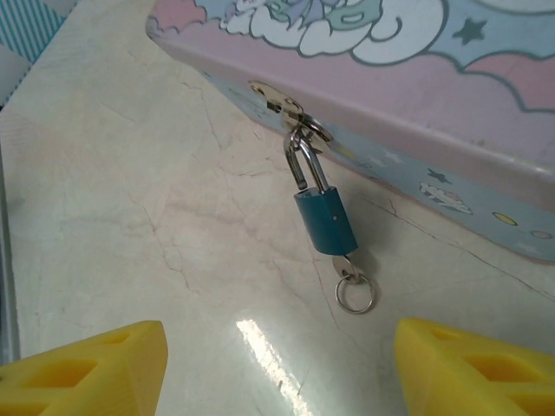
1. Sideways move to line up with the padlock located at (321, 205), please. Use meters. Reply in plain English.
Looks like 0.016 m to the right.
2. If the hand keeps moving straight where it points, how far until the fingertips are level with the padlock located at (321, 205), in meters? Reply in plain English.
About 0.045 m, forward only.
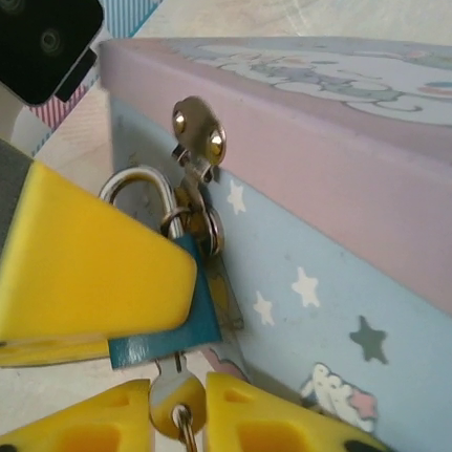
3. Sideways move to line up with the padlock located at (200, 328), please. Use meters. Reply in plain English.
Looks like 0.005 m to the right.
